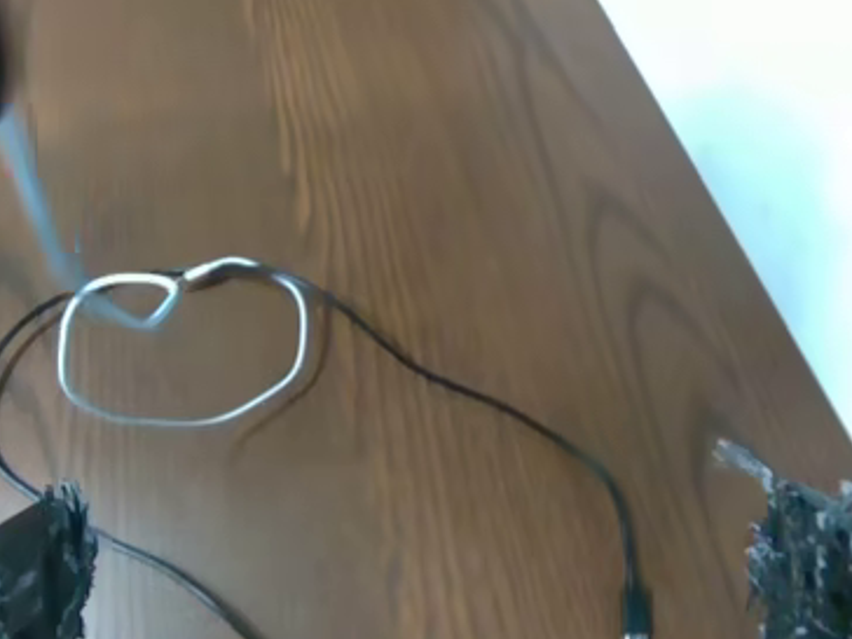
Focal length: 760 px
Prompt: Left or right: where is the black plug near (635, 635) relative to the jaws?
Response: Right for the black plug near (635, 635).

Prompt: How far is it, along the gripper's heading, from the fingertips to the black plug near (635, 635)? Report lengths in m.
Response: Roughly 0.261 m ahead of the tips.

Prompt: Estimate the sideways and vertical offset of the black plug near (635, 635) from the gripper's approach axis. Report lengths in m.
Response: You'd move 0.138 m to the right and 0.306 m down.

